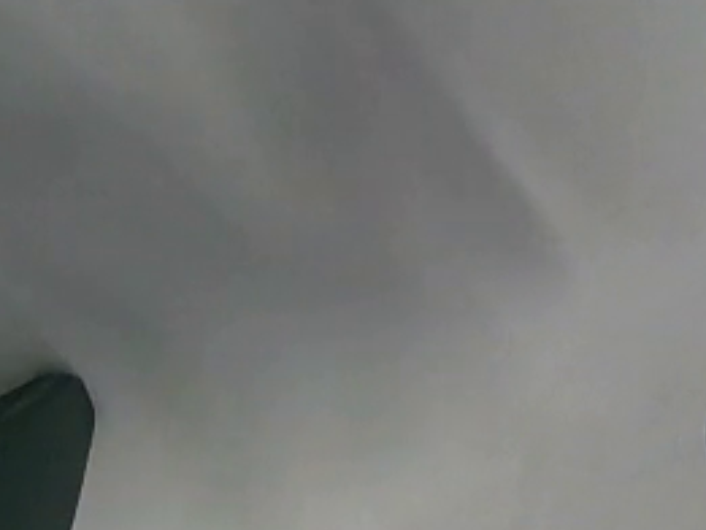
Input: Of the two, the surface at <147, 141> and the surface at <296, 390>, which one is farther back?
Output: The surface at <296, 390>.
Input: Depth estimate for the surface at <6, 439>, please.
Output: 4.8 inches.
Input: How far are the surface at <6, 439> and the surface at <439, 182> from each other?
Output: 2.8 inches.
